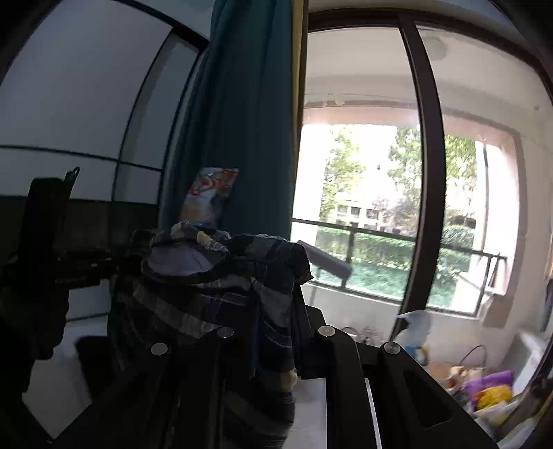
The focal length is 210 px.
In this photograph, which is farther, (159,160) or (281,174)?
(159,160)

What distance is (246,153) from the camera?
663 mm

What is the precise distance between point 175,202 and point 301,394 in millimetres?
717

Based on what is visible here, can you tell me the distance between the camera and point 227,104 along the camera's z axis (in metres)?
0.684

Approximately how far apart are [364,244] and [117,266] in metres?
2.037

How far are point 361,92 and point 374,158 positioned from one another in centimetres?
66.2

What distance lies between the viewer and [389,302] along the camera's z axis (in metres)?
1.748

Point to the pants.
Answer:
(214, 280)

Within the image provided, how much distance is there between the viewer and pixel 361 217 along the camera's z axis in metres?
1.921

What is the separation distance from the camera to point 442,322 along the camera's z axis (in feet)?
4.600

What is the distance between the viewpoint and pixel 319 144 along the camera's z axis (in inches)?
80.38

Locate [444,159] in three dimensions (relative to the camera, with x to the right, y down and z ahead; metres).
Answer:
(0.472, -0.214, 0.420)

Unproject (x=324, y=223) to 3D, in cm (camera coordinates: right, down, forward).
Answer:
(50.4, -13.2, 211.8)

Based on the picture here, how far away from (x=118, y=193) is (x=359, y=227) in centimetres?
192.4

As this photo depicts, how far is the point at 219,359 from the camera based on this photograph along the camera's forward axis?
0.061 meters

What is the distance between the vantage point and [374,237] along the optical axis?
1878 mm

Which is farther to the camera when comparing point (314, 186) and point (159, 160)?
point (314, 186)

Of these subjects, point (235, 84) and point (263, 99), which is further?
point (235, 84)
